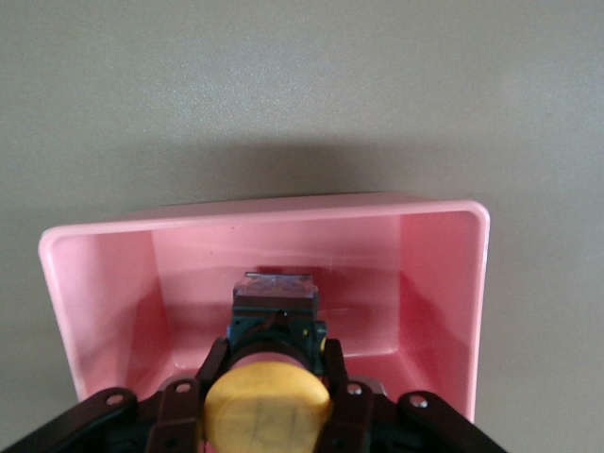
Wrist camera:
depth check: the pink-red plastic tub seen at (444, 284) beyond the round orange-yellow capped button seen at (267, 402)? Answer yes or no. Yes
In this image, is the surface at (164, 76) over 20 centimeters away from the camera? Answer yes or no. No
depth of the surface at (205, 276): As far as I can tell, the surface at (205, 276) is 19.3 centimeters from the camera.
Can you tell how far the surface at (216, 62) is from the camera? As far as I can tell, the surface at (216, 62) is 17.0 centimeters from the camera.
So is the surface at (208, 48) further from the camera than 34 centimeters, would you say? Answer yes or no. No
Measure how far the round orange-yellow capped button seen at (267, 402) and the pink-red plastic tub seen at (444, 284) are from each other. From the round orange-yellow capped button seen at (267, 402) to the pink-red plastic tub seen at (444, 284) it is 9.2 centimeters.
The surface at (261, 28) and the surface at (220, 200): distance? In the real scene, the surface at (261, 28) and the surface at (220, 200) are separated by 8.3 centimeters, point to point.
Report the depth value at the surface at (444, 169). The surface at (444, 169) appears at a camera distance of 18.8 centimeters.
